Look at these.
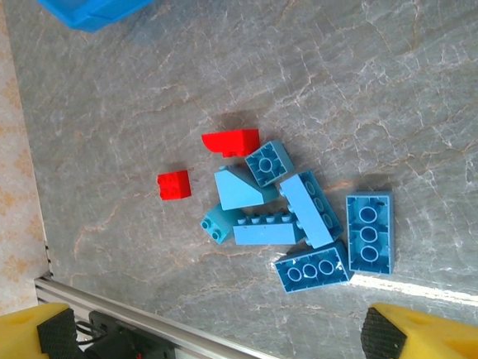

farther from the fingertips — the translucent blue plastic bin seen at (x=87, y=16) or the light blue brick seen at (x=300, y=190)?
The translucent blue plastic bin.
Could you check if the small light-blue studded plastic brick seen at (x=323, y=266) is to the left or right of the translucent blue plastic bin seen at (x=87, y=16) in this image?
Right.
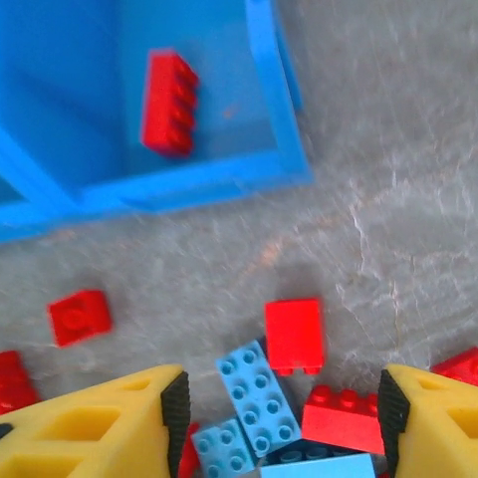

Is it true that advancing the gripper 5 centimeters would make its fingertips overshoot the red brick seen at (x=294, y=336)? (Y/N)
N.
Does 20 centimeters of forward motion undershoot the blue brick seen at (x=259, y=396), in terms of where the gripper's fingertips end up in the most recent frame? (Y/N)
N.
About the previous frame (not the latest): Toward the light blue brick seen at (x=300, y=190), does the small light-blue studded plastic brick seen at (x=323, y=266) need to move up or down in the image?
Up.
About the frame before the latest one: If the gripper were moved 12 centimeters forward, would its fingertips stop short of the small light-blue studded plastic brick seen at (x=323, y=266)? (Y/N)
Y.
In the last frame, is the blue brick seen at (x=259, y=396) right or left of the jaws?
Left.
